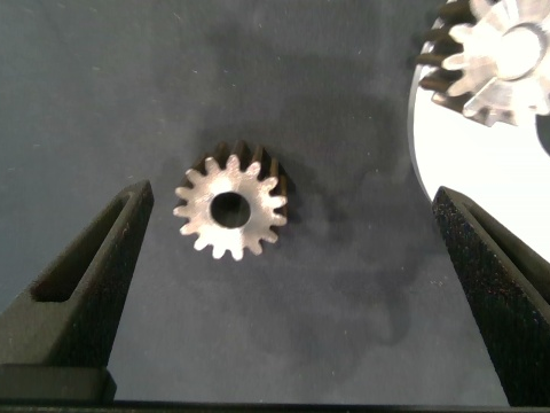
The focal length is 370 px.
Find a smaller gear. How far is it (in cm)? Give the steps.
Location: (232, 207)
Edges: (179, 197), (286, 203)
Apparent span = √((286 − 179)² + (203 − 197)²) = 107 px
Actual span ≈ 3.9 cm
Depth = focal length × actual span / apparent span = 370 × 3.9 / 107 = 13.5 cm
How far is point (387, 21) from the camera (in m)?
0.14
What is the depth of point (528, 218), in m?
0.16
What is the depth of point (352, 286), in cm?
18.2
